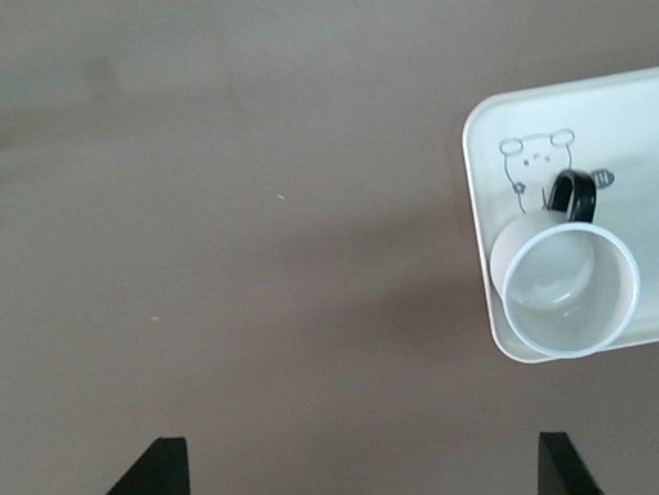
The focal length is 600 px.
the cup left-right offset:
14.2 cm right
